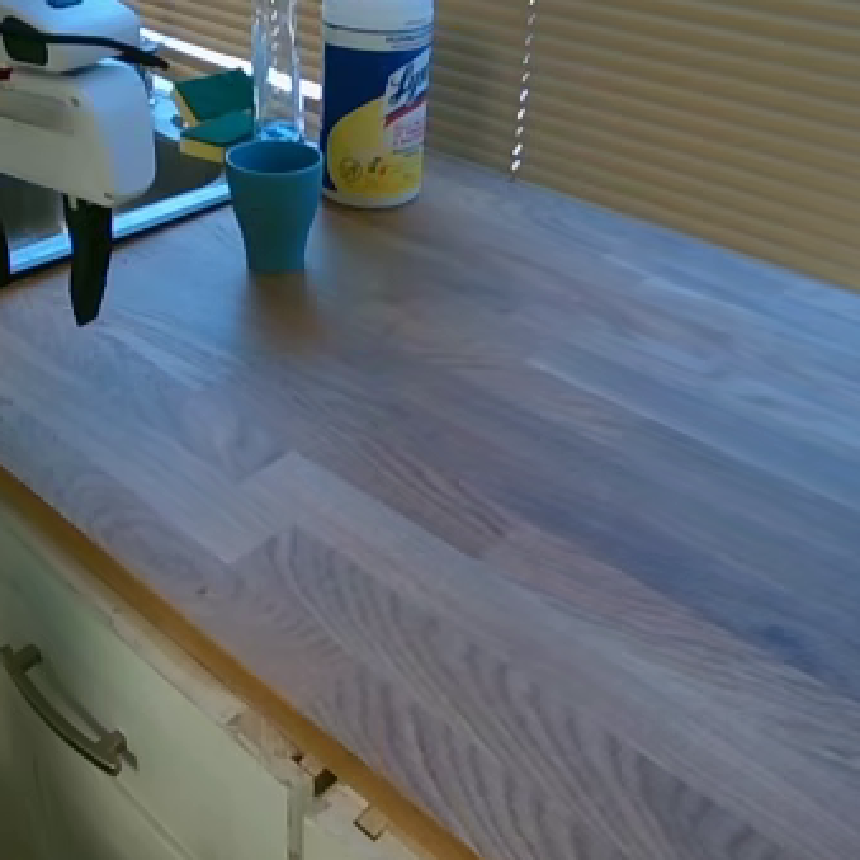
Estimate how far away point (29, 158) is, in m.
0.594
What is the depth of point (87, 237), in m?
0.612
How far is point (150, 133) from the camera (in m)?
0.571
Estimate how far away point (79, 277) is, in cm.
62.7
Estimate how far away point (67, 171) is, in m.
0.579
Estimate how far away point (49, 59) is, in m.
0.527
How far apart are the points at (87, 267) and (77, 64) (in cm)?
14.0
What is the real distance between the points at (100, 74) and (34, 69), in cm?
3.6
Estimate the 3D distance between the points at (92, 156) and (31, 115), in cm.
5.2
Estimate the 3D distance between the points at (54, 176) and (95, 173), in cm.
3.6
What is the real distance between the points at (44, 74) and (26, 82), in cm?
1.5
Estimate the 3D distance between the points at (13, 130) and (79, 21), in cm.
8.9
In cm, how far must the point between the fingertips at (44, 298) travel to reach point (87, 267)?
6.8
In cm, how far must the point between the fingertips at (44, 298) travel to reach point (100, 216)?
9.4
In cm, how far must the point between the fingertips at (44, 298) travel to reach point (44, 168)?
11.5
